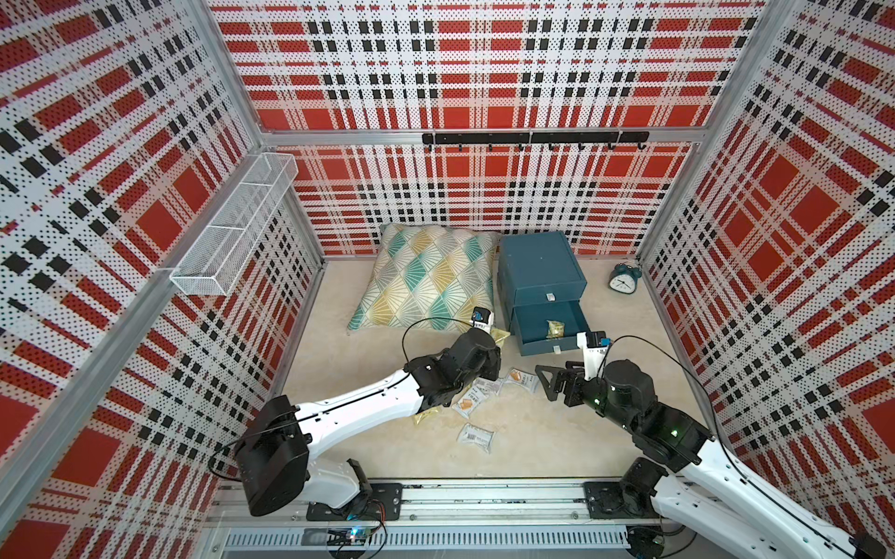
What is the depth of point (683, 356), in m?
1.04
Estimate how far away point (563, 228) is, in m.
1.22
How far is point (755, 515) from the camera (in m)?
0.46
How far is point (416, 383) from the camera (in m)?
0.55
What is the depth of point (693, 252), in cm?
101.0
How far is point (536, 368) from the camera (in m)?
0.72
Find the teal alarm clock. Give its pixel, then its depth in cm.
(623, 278), 109.9 cm
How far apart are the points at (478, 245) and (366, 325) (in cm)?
41.9
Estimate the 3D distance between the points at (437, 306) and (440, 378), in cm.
37.0
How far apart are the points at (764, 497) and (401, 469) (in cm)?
67.2
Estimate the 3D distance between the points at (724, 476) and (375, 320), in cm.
79.3
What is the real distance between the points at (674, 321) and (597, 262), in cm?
31.7
